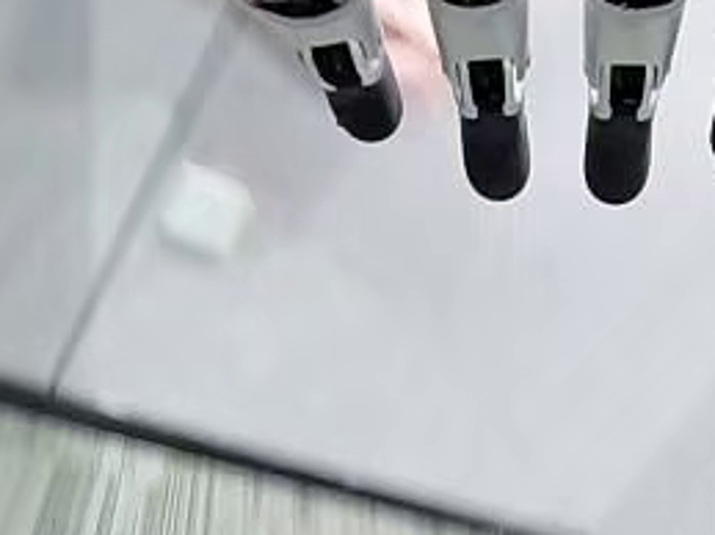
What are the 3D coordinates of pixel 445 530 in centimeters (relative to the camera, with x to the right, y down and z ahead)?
(12.2, 36.8, 119.4)

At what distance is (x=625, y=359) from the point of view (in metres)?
1.080

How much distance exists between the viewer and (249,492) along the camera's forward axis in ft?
3.672

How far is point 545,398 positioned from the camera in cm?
110.0

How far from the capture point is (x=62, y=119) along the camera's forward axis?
0.916 meters

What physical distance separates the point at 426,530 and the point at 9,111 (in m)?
0.712

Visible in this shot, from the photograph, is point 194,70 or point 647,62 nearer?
point 647,62

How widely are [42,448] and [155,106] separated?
1.297 feet

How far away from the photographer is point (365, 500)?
1160mm

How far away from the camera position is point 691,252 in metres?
1.017

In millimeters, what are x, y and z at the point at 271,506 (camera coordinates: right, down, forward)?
(-100, 297, 1118)

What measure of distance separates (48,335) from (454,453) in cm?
48.2

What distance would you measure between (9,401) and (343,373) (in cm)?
34.8

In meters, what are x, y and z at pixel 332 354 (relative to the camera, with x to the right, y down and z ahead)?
(-0.025, 0.103, 1.049)

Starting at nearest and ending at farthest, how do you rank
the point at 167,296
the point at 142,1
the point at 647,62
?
1. the point at 647,62
2. the point at 142,1
3. the point at 167,296

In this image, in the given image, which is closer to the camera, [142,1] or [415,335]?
[142,1]

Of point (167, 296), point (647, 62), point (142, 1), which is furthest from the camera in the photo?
point (167, 296)

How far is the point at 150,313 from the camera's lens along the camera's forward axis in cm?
101.2

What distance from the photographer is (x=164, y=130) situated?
0.924m

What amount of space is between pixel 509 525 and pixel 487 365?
27.6cm

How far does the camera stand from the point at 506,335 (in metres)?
1.053

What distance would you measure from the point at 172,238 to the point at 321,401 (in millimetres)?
260

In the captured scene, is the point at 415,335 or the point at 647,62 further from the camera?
the point at 415,335
